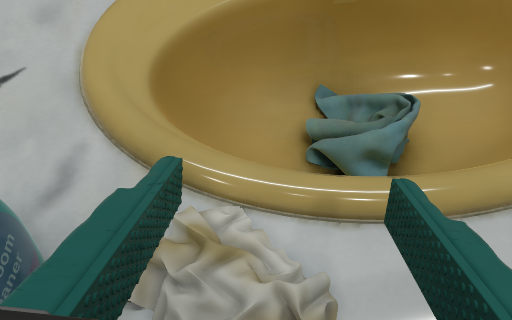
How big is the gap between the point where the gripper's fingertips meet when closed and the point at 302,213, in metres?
0.08

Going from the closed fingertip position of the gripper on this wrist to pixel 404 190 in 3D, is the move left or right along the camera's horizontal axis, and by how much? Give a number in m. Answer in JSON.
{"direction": "right", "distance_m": 0.052}

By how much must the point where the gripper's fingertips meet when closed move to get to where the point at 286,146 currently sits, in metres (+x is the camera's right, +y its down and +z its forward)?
(0.020, -0.030, 0.261)

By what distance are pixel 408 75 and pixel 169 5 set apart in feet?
0.98

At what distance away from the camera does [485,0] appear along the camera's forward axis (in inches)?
18.48

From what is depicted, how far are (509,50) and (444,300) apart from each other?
451mm

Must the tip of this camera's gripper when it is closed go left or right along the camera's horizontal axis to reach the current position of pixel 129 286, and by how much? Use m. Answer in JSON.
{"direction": "left", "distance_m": 0.054}

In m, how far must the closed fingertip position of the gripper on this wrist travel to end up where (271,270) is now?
0.07

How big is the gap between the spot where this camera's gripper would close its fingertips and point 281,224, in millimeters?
81

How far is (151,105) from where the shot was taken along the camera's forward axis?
0.33 m

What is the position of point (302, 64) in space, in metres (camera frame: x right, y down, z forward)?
(0.055, -0.113, 0.502)

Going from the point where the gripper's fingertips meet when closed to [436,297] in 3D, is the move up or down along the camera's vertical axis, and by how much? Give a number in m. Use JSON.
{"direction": "down", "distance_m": 0.031}

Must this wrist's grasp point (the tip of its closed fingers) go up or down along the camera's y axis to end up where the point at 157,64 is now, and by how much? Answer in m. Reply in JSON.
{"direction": "up", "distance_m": 0.099}

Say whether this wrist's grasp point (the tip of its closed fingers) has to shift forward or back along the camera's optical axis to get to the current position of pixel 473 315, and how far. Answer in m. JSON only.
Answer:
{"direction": "back", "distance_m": 0.090}

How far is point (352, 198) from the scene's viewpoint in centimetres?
27.9

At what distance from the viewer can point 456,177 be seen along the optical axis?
0.950 feet

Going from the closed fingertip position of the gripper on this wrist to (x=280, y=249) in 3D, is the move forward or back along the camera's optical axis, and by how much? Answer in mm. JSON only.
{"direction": "forward", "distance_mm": 58}

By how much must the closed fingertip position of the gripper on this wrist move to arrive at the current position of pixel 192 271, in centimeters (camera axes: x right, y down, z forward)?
(-4.8, 4.5, 2.1)

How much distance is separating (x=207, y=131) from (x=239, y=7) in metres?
0.13

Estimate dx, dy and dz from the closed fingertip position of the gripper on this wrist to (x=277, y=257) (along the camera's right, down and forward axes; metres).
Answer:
(-0.001, 0.043, 0.045)
